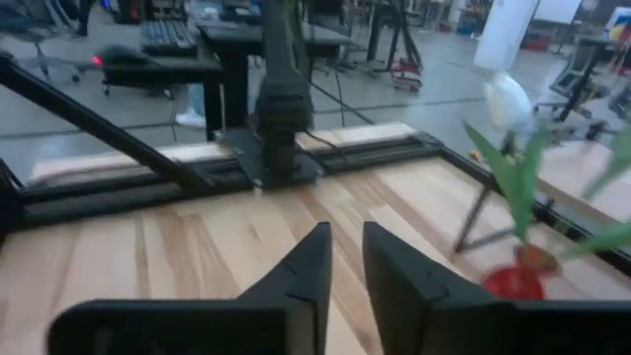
With the picture turned half a revolution, where would the small red vase at [511, 281] lie relative to the gripper, right or left?
Left

The arm sets a ruler down so it separates the wrapping leaf at [612, 238] from the small red vase at [511, 281]. Which side of the ruler is the wrapping leaf at [612, 238] on in the image, right or left?
Right

